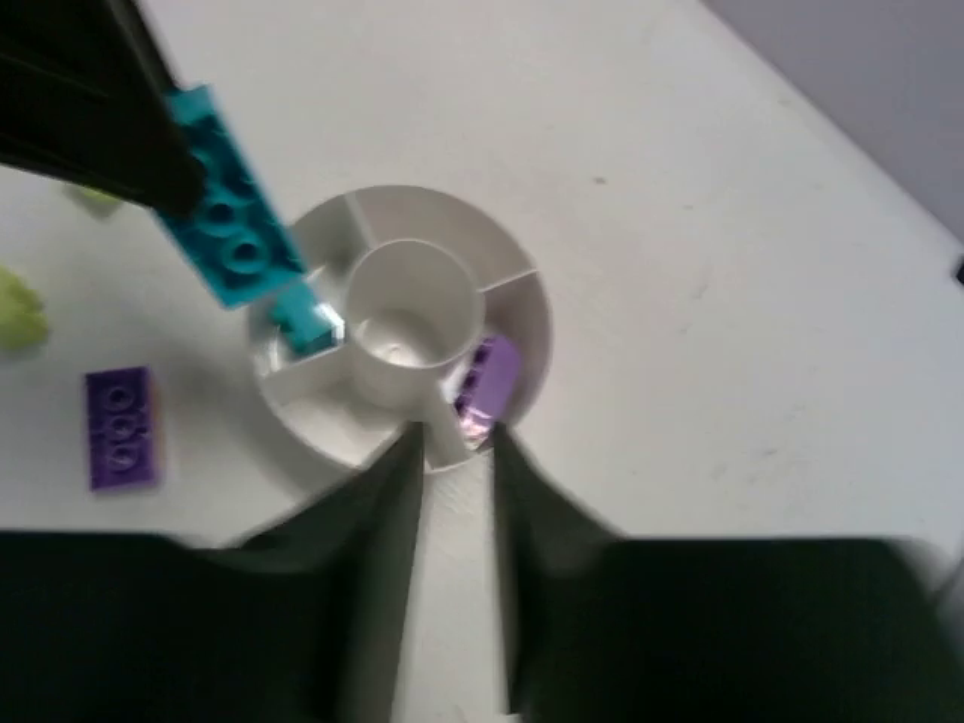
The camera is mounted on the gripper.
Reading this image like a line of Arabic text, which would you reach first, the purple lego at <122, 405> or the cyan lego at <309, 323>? the cyan lego
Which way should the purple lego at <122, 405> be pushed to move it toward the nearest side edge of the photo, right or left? left
